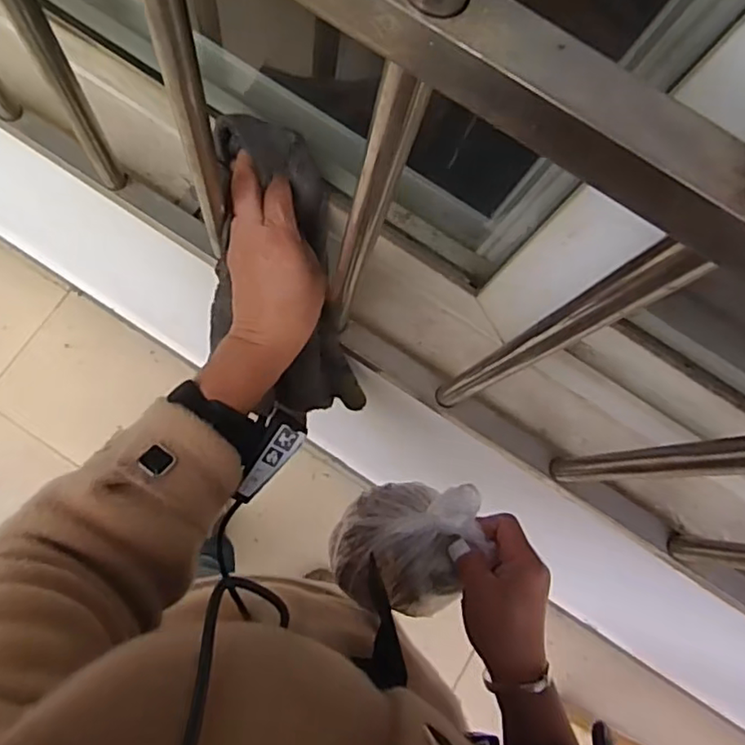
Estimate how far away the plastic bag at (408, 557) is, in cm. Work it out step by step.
Edges: (328, 547), (489, 547)
Real size ≈ 13.5 cm
Apparent size = 489 - 328 = 161 px
Focal length ≈ 620 px
Depth = focal length × real size / apparent size = 620 × 13.5 / 161 = 52.0 cm
